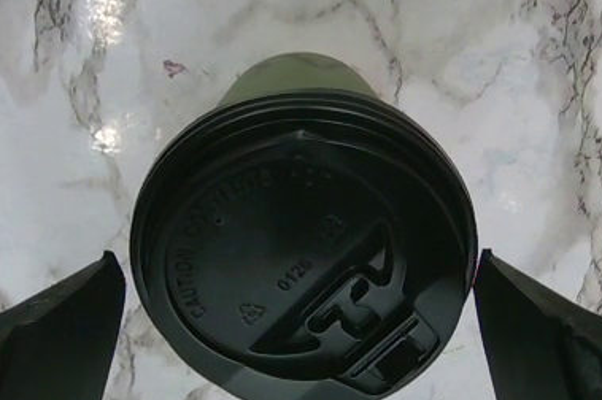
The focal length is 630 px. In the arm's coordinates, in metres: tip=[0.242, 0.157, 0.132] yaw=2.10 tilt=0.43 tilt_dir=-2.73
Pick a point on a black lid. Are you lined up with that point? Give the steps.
Black lid: at (305, 229)
Where the gripper would land: (296, 267)
Offset right in the image ≈ 0.003 m
Offset up in the image ≈ 0.011 m
Image right, in the arm's axes = (cos(yaw), sin(yaw)) = (cos(2.10), sin(2.10)) = (-0.505, 0.863)
Image up, in the arm's axes = (-sin(yaw), cos(yaw)) = (-0.863, -0.505)
Move = offset right × image right + offset up × image up = 0.003 × (-0.505, 0.863) + 0.011 × (-0.863, -0.505) = (-0.011, -0.003) m
Goal = tip + move = (0.242, 0.157) + (-0.011, -0.003) = (0.231, 0.154) m
Distance to move = √((-0.011)² + (-0.003)²) = 0.011 m
Lined up (within 0.02 m)? 0.011 < 0.02, so yes
